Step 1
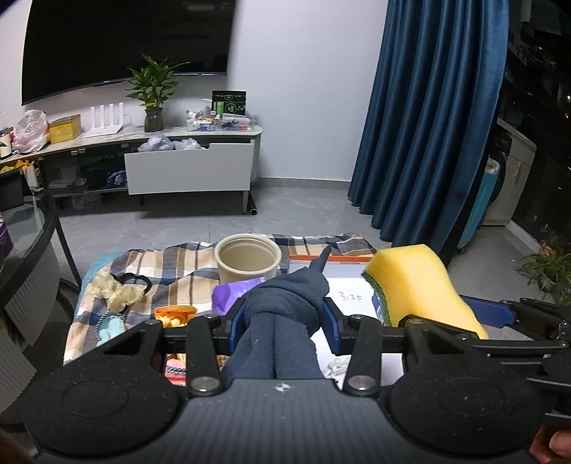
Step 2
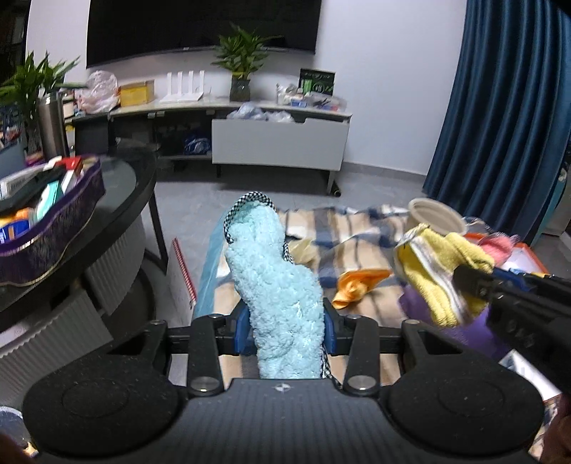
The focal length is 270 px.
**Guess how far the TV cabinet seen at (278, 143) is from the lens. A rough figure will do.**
112cm

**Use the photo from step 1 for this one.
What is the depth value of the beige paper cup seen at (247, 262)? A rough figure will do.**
39cm

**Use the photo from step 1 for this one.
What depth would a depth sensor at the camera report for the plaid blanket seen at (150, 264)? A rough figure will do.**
44cm

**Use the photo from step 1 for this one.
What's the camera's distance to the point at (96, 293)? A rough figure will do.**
34cm

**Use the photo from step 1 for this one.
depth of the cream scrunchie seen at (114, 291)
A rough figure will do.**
34cm

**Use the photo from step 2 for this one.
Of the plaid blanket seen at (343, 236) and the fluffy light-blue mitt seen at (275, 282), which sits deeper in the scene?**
the plaid blanket

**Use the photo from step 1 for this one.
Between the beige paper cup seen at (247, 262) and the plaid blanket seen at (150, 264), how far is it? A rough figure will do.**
20cm

